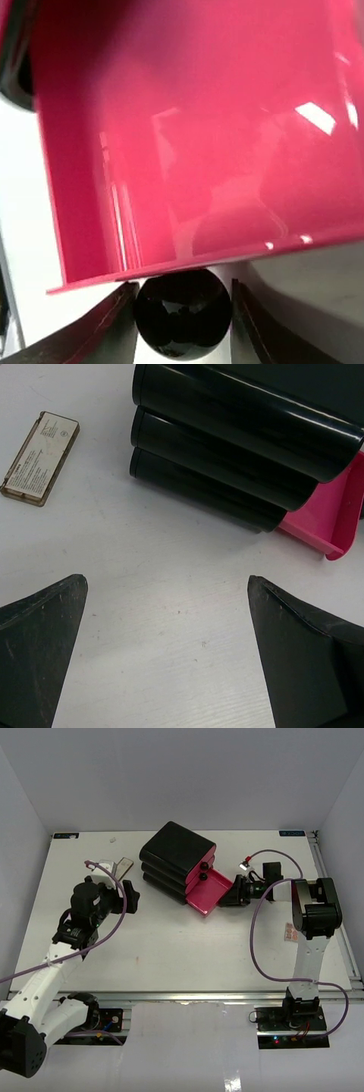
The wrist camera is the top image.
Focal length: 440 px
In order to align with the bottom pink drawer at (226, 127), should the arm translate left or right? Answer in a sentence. That's right.
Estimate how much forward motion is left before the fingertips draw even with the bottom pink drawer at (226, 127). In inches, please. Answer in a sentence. That'd be 1.4 inches.
